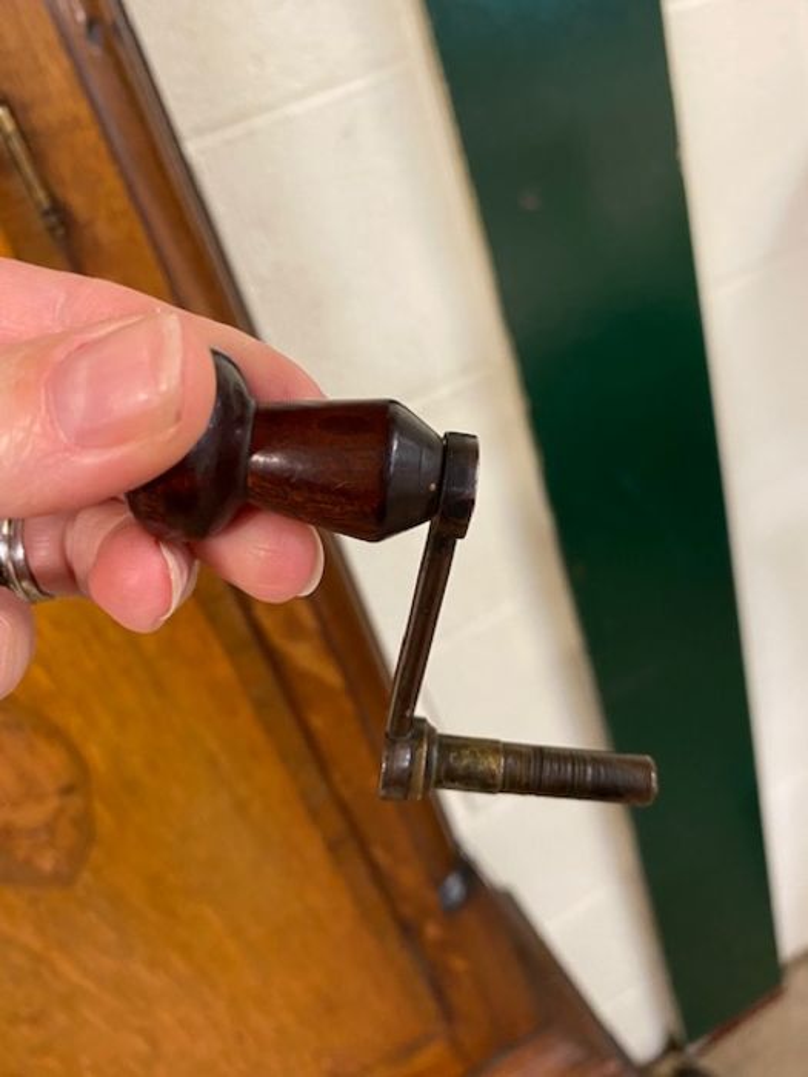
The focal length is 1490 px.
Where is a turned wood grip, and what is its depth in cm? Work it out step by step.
Position in the image: (297, 466)
Edge pixels: (131, 491), (442, 460)
Size in pixels = √((442 - 131)² + (491 - 460)²) = 313 px
Physical size ≈ 3.6 cm
Depth = focal length · physical size / size in pixels = 1490 · 3.6 / 313 = 17.1 cm
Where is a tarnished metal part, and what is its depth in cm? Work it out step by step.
Position in the image: (474, 754)
Edge pixels: (447, 434), (527, 794)
Size in pixels = √((527 - 447)² + (794 - 434)²) = 369 px
Physical size ≈ 4.7 cm
Depth = focal length · physical size / size in pixels = 1490 · 4.7 / 369 = 19.0 cm
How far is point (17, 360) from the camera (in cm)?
16.7
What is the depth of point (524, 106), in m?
0.251
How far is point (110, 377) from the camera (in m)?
0.163
